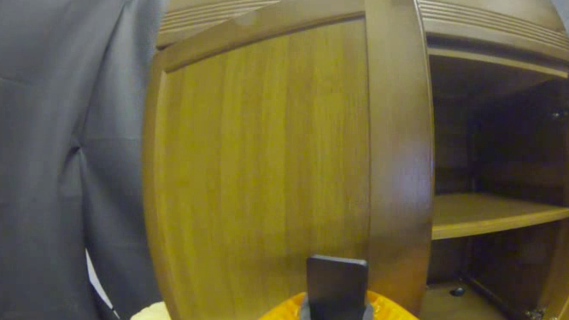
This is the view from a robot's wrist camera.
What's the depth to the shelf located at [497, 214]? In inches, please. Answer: 12.5
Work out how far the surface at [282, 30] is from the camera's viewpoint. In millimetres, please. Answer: 168
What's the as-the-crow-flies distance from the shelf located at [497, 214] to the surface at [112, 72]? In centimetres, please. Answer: 128.5
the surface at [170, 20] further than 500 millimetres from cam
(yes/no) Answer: no
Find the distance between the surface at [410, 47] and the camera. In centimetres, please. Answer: 13.0
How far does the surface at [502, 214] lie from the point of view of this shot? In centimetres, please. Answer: 31.2
